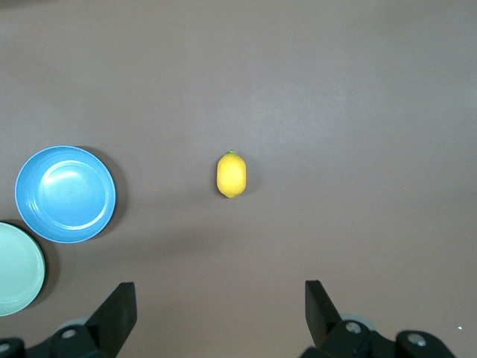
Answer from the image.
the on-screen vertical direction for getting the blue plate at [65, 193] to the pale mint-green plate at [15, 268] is down
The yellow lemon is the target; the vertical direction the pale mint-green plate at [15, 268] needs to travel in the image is up.
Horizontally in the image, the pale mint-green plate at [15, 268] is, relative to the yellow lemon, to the left.
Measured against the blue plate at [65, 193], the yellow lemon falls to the right in the image.
